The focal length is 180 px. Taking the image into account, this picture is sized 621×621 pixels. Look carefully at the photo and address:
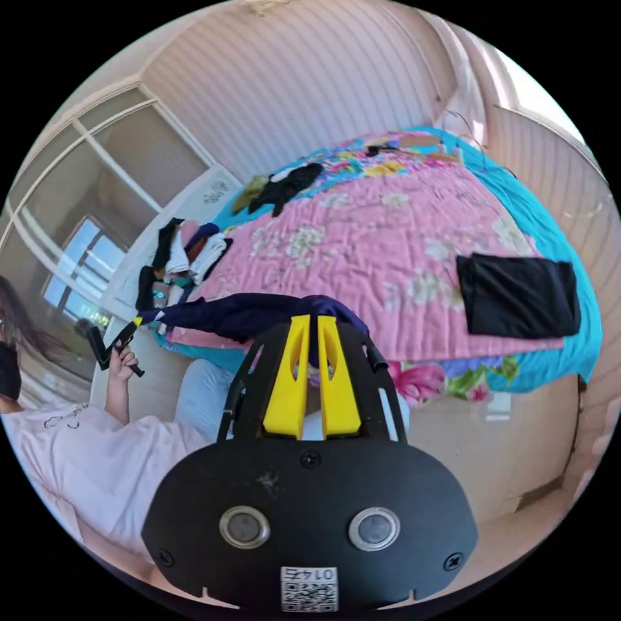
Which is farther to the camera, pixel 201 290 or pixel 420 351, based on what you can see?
pixel 201 290

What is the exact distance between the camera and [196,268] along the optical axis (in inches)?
37.11

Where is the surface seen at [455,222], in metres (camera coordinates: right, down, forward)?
(0.439, -0.288, 0.401)

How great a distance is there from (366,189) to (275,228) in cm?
47.4

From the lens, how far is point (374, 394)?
67 millimetres

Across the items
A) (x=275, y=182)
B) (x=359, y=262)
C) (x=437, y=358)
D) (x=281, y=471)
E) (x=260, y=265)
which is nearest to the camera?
(x=281, y=471)

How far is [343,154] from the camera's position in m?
1.038

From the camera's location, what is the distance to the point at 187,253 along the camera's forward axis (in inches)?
33.54

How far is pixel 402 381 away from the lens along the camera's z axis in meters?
0.341

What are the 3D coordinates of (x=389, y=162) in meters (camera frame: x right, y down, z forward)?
(0.427, -0.848, 0.727)

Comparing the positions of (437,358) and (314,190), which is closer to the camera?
(437,358)

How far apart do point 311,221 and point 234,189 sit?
1793mm

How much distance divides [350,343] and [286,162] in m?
2.326

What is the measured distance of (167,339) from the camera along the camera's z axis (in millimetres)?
950

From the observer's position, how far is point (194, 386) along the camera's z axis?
54.4 centimetres

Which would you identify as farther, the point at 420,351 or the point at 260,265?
the point at 260,265

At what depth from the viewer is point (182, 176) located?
4.274ft

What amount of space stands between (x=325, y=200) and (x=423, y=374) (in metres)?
0.807

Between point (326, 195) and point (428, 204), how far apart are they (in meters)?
0.502

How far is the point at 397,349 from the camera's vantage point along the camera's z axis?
35.2 centimetres

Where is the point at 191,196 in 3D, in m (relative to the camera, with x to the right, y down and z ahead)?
(-1.229, -1.227, 1.371)

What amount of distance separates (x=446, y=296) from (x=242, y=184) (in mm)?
2522

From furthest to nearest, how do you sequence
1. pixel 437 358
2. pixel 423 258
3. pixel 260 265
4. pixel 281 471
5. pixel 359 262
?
pixel 260 265 → pixel 359 262 → pixel 423 258 → pixel 437 358 → pixel 281 471
